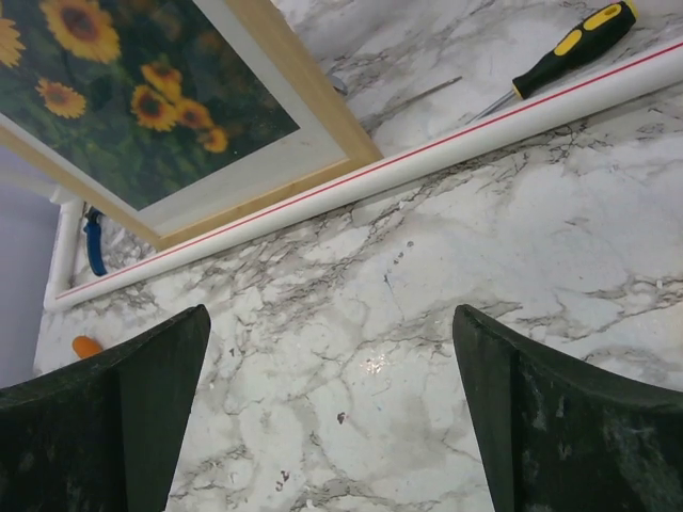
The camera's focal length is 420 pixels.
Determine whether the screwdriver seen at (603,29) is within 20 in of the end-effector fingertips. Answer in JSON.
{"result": true}

